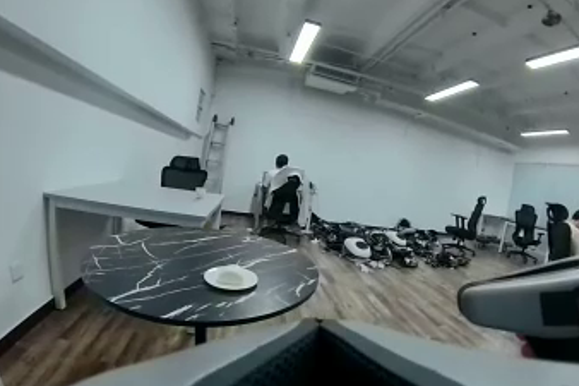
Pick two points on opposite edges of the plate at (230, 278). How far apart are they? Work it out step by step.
True size ≈ 15.2 cm
Edge pixels: (204, 278), (257, 278)
Size in the image = 257 - 204 = 53 px
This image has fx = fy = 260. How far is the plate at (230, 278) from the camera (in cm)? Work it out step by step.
Depth = focal length · true size / size in the image = 260 · 15.2 / 53 = 74.6 cm
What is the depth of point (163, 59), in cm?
222.6
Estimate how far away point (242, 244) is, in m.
1.053
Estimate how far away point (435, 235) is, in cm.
515.7
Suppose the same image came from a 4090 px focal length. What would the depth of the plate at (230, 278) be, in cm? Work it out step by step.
Depth = focal length · true size / size in the image = 4090 · 15.2 / 53 = 1173.0 cm
